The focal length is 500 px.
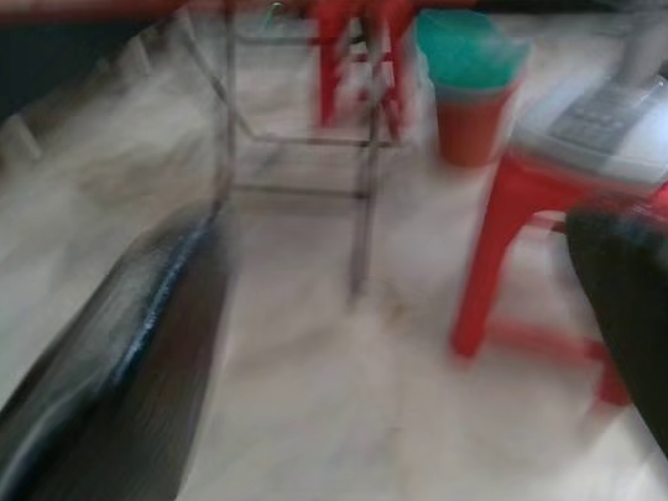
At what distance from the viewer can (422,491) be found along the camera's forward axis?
839mm

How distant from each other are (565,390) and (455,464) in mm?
263

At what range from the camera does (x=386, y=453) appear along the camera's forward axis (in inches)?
35.28

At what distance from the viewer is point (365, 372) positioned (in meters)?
1.028

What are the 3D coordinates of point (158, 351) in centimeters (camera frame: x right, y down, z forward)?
(-2.3, 1.3, 6.5)

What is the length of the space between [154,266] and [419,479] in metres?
0.894

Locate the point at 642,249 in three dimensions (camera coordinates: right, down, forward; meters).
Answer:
(0.047, 0.000, 0.075)

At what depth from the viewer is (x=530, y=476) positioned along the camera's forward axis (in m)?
0.835

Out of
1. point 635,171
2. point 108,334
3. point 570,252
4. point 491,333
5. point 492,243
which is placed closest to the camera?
point 108,334

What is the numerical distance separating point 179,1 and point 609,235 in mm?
733

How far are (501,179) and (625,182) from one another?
0.550ft

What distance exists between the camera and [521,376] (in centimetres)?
97.2

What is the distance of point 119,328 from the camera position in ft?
0.200

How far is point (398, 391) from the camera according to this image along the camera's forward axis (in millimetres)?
986

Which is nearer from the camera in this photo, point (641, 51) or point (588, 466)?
point (641, 51)

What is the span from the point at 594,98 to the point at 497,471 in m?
0.628

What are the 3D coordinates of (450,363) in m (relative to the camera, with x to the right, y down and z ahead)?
(0.238, 0.230, 1.017)

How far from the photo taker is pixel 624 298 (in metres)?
0.081

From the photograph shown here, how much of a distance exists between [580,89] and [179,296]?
0.844m

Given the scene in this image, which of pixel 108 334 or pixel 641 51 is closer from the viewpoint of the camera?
pixel 108 334

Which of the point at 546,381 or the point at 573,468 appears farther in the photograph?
the point at 546,381

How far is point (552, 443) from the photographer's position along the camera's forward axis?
2.854 ft

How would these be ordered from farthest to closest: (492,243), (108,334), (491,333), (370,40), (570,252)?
(370,40) → (491,333) → (492,243) → (570,252) → (108,334)
